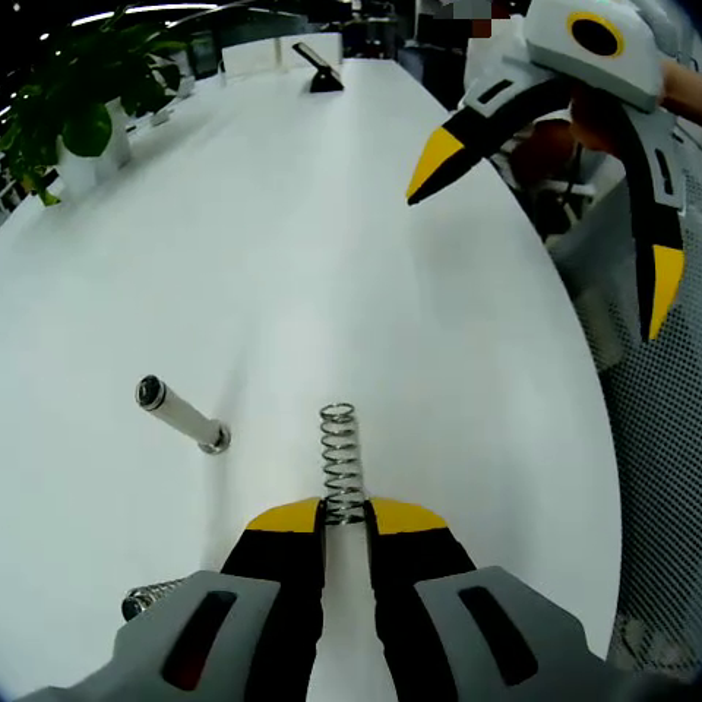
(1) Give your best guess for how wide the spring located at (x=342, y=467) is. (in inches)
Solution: 0.6in
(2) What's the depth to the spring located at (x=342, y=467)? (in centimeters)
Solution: 13.3cm
